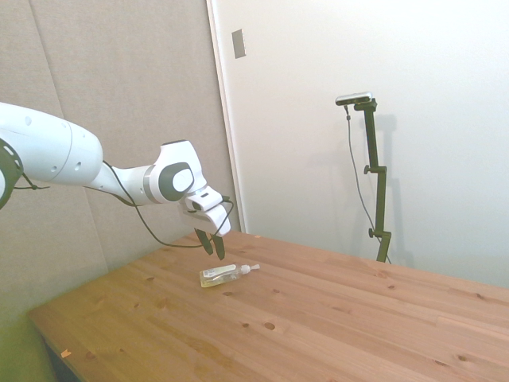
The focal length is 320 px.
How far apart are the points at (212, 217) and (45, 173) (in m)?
0.37
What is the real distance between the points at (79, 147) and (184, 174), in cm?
25.2
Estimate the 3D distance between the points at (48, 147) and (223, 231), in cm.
42.8
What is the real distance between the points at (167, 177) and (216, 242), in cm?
24.9
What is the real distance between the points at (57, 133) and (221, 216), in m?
0.41
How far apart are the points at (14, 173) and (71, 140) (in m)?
0.12
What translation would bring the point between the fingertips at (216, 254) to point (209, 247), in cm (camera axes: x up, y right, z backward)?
1.6, -2.2, -1.1
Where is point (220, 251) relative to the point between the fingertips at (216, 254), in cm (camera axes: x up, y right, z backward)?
1.4, 1.5, 3.6
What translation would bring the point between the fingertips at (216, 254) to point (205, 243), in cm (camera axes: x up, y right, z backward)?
3.0, -3.2, 0.0
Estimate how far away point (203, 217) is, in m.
0.83
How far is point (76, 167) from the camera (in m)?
0.52
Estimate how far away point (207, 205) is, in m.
0.77
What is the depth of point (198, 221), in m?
0.86
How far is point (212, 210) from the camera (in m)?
0.79
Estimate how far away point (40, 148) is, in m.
0.47
